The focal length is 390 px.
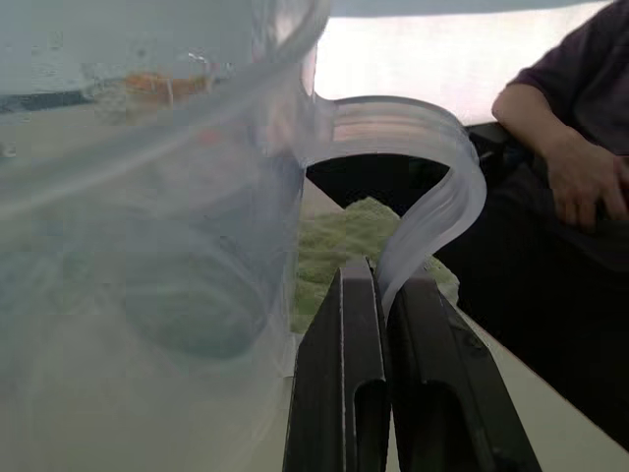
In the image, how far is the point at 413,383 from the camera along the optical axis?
6.0cm

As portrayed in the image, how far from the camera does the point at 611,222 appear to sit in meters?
0.561

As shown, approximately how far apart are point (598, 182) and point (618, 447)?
46.2 cm

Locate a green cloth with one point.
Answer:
(344,241)

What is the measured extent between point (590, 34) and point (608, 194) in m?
0.331

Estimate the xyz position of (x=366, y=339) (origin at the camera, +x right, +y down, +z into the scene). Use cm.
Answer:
(1.0, 1.8, 6.5)

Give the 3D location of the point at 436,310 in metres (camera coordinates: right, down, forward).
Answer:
(0.023, 0.014, 0.070)

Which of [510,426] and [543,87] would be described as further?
[543,87]

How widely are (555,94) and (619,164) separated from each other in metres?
0.239

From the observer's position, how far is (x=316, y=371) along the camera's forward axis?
0.063 meters

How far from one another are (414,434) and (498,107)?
2.842 feet

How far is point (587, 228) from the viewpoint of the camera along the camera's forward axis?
0.583 metres

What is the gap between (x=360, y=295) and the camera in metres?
0.073

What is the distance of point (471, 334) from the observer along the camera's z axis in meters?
0.067

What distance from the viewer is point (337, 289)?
76 millimetres

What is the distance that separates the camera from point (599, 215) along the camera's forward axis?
0.571 m
